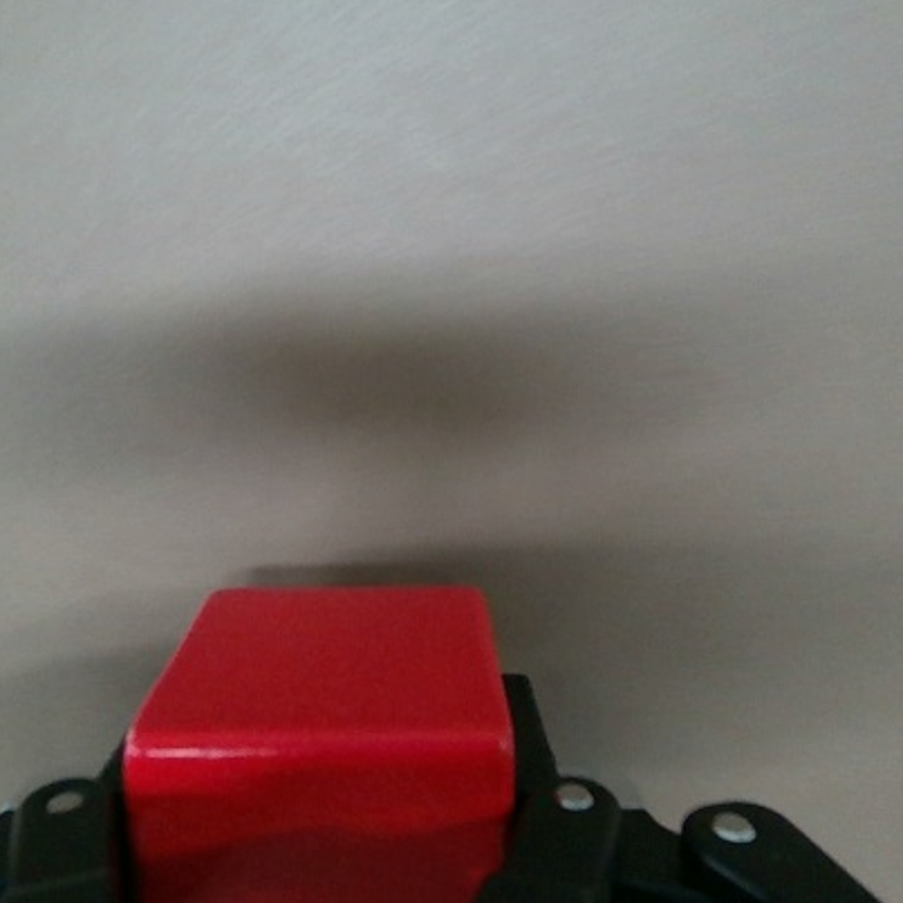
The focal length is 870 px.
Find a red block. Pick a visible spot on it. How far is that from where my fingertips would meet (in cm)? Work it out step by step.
Where the fingertips would meet: pixel (342, 721), depth ≈ 16.4 cm
Red block: pixel (323, 740), depth ≈ 10.9 cm
Ahead = object depth - fingertip depth = 10.9 - 16.4 = -5.5 cm
Right of the fingertips ≈ 0.1 cm
Down from the fingertips ≈ -1.9 cm
Total distance = √(ahead² + right² + down²) = √((-5.5)² + 0.1² + (-1.9)²) = 5.8 cm
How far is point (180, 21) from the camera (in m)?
0.145
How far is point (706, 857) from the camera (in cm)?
10.2
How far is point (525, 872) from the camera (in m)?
0.093
